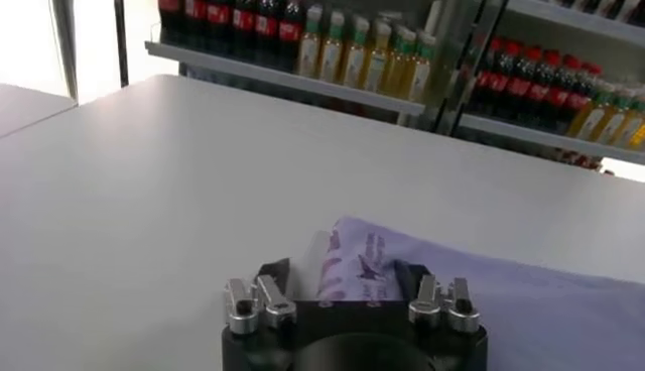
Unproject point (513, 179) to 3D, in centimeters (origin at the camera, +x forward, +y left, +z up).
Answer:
(48.4, -28.0, 1.6)

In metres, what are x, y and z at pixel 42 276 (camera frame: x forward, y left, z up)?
(0.191, 0.162, -0.050)

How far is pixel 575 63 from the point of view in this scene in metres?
1.092

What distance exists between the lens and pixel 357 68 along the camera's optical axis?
1059 millimetres

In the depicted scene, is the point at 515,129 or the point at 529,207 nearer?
the point at 529,207

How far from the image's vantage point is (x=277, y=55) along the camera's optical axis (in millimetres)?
1054

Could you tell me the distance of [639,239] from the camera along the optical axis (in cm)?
41.0

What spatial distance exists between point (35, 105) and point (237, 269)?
322 mm

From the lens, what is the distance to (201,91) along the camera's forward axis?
51.2 cm

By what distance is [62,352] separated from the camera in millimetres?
158

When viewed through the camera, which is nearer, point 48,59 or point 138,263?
point 138,263

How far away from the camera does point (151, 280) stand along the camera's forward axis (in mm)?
205

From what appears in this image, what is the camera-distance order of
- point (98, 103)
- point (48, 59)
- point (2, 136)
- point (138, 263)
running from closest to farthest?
point (138, 263) < point (2, 136) < point (98, 103) < point (48, 59)

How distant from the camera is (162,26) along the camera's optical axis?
100.9cm

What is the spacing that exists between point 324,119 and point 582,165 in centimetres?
133.5

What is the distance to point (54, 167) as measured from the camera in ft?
0.911

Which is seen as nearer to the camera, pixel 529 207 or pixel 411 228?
pixel 411 228

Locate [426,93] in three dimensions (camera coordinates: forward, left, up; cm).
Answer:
(109.0, -34.2, 32.0)

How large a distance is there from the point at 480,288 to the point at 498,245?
8.5 centimetres

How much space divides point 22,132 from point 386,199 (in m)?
0.359

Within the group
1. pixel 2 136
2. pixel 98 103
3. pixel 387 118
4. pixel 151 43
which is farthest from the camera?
pixel 387 118

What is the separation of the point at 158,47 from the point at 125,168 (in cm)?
89.4

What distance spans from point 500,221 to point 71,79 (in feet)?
6.736
